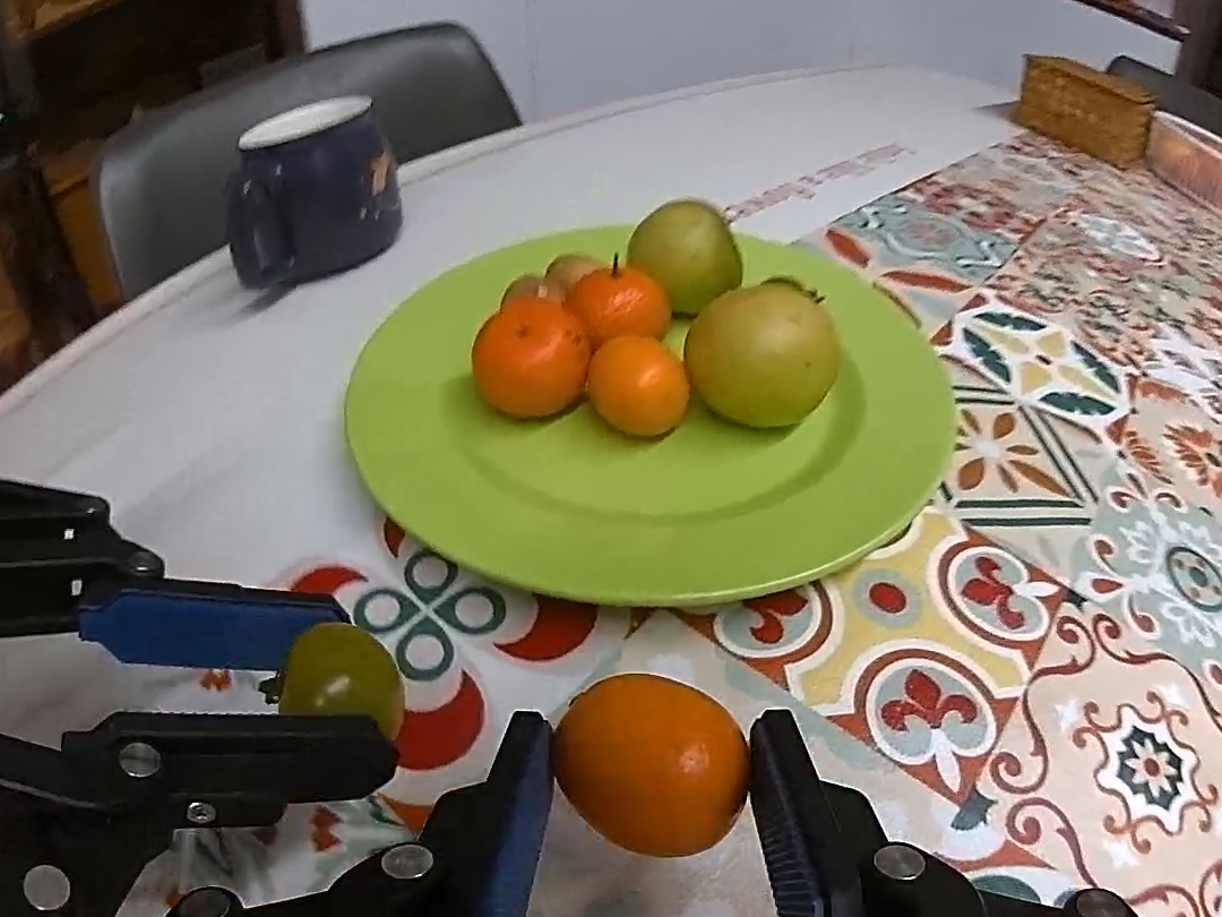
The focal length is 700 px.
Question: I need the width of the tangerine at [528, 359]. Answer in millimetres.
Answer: Around 40 millimetres across.

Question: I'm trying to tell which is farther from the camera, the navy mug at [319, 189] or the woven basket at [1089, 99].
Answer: The woven basket sits farther back.

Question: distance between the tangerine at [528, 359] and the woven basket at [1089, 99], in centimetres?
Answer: Best guess: 78.9 centimetres.

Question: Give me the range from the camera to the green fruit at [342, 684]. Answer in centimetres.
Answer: I'd estimate 11.7 centimetres.

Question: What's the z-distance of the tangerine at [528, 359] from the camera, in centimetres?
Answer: Estimated at 21.7 centimetres.

